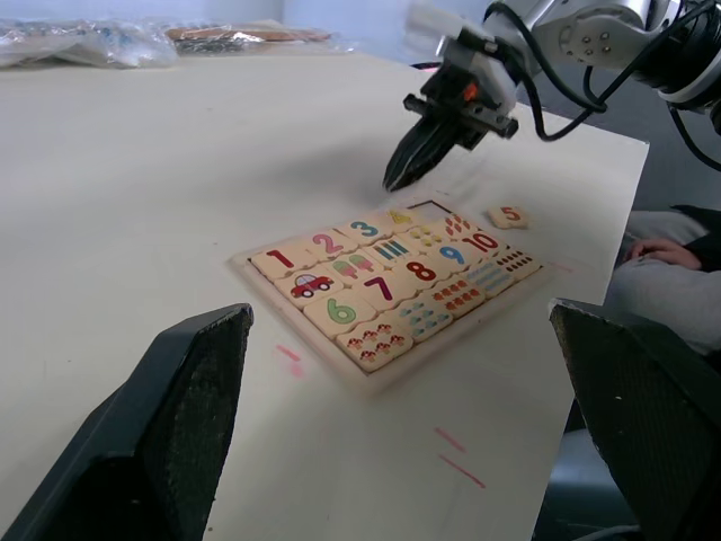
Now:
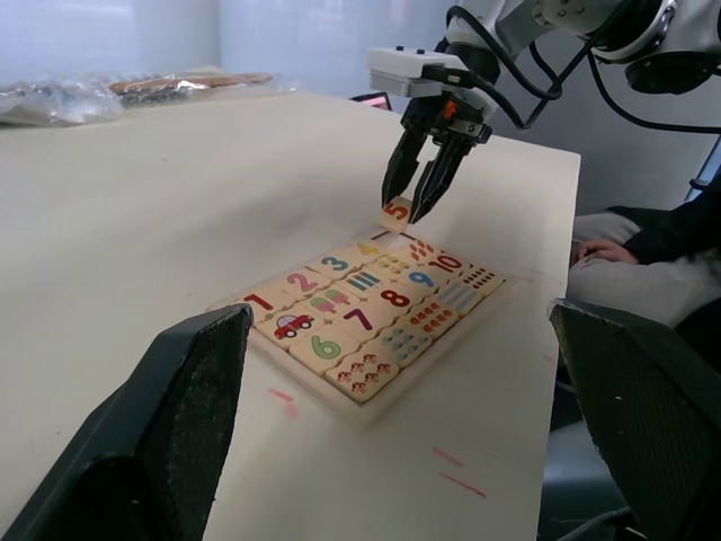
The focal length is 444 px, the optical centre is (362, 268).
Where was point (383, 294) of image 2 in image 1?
[409, 266]
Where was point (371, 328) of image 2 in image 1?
[390, 298]
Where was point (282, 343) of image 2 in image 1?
[297, 301]
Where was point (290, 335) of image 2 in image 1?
[306, 295]
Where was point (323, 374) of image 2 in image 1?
[334, 339]
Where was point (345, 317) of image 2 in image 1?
[366, 284]
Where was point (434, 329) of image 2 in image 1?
[457, 307]
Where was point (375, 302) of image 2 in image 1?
[400, 273]
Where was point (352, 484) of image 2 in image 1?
[345, 452]
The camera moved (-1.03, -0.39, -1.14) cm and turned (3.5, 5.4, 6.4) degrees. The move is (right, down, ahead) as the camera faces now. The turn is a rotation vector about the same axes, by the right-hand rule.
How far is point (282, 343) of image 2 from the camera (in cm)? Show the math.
Match in image 1: (297, 301)
Lens distortion: small
With the camera's turn undone = (297, 301) rotated by (-3.5, -5.4, -6.4) degrees = (259, 339)
Shift in x = 259 − 282 = -23 px
Pixels from centre = 259 − 362 = -103 px
Depth = (focal length × move right − pixels from centre × move ahead) / shift = (444 × (-1.03) − (-103) × (-1.14)) / (-23) = (-457.32 − 117.42) / (-23) = -574.74 / (-23) = 25.0 cm
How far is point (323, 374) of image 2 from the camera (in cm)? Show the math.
Match in image 1: (334, 339)
Lens distortion: small
With the camera's turn undone = (334, 339) rotated by (-3.5, -5.4, -6.4) degrees = (301, 373)
Shift in x = 301 − 323 = -22 px
Pixels from centre = 301 − 362 = -61 px
Depth = (focal length × move right − pixels from centre × move ahead) / shift = (444 × (-1.03) − (-61) × (-1.14)) / (-22) = (-457.32 − 69.54) / (-22) = -526.86 / (-22) = 23.9 cm
